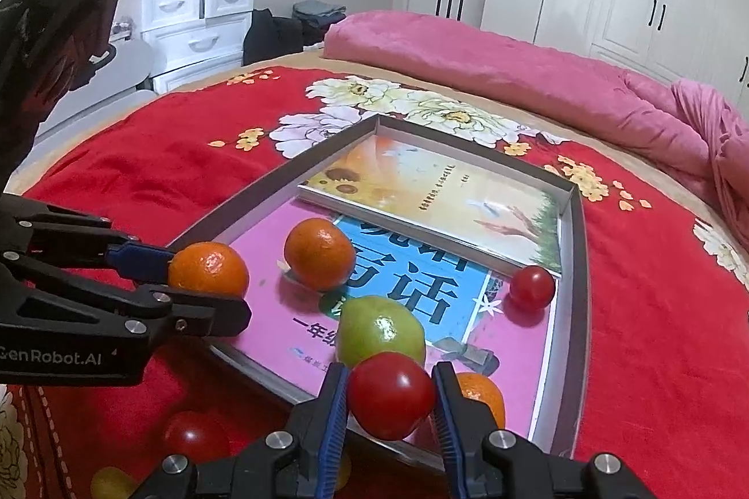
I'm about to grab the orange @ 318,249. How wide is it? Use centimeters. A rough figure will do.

4 cm

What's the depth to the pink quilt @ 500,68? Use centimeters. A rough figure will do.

59 cm

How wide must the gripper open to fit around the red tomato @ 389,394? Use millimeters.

27 mm

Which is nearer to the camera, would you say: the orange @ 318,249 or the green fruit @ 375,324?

the green fruit

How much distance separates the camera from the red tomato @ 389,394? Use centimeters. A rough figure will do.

10 cm

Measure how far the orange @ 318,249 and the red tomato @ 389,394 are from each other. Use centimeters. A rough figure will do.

10 cm

